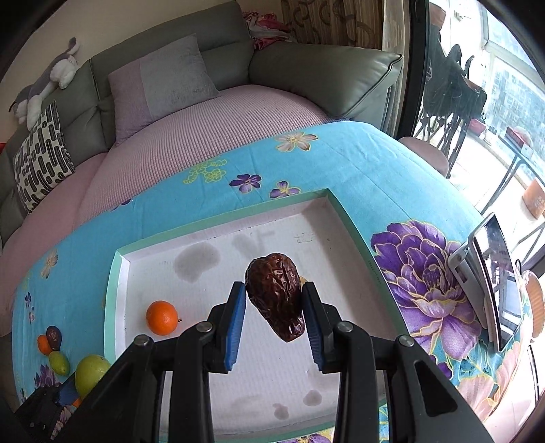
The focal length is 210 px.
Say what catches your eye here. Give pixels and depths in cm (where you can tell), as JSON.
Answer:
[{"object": "stand", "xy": [470, 284]}, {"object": "wrinkled dark brown date", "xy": [276, 296], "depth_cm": 11.3}]

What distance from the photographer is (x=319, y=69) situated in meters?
0.42

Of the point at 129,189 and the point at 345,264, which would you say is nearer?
the point at 345,264

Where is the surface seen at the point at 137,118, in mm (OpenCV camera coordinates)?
(-457, -393, 521)

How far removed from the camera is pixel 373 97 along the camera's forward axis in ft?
1.36

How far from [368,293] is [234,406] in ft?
0.56

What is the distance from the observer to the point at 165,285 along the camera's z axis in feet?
0.72

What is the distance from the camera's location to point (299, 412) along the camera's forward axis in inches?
5.20

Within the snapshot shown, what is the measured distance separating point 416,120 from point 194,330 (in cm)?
110.4

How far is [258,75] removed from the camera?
2.153 ft

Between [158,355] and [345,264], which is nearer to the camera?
[158,355]

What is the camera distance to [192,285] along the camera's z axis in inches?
8.54

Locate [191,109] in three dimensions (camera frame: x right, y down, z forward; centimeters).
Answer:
(-25.1, -39.3, 54.2)

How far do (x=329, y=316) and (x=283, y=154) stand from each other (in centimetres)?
30.4

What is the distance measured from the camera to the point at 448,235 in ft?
0.67

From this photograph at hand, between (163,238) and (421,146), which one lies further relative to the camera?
(421,146)

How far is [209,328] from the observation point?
77 millimetres

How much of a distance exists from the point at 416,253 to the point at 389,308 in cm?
8.5
